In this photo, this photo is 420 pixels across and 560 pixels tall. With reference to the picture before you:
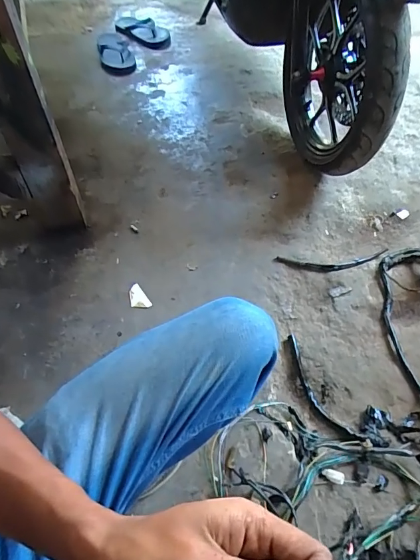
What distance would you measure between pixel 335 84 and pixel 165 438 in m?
0.90

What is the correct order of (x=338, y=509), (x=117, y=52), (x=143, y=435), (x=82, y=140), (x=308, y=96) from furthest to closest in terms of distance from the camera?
1. (x=117, y=52)
2. (x=82, y=140)
3. (x=308, y=96)
4. (x=338, y=509)
5. (x=143, y=435)

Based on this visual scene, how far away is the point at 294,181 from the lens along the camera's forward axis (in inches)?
44.26

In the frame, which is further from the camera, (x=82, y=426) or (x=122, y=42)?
(x=122, y=42)

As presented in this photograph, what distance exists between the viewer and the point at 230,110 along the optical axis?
132.1 cm

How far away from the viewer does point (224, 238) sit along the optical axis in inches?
39.36

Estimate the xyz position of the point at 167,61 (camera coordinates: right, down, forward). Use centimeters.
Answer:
(-15.8, -81.6, 149.9)

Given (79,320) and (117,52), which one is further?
(117,52)

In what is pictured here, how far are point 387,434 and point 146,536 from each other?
0.65 meters

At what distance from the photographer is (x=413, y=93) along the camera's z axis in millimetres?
1337

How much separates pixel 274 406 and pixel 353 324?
259 millimetres

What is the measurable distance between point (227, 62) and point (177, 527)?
1595mm

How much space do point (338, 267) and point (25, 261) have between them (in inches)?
29.73

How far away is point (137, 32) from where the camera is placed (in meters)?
1.59

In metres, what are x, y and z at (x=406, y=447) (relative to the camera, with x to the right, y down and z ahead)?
(0.360, 0.308, 0.737)

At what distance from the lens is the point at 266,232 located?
103.0 centimetres

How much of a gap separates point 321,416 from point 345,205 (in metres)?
0.58

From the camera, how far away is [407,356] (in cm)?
83.8

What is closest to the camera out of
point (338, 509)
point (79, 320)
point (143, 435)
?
point (143, 435)

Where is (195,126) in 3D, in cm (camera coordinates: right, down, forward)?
(-4.5, -48.2, 126.3)

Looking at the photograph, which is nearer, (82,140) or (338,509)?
(338,509)

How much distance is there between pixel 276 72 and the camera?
4.731ft

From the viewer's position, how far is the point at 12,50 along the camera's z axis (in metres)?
0.67
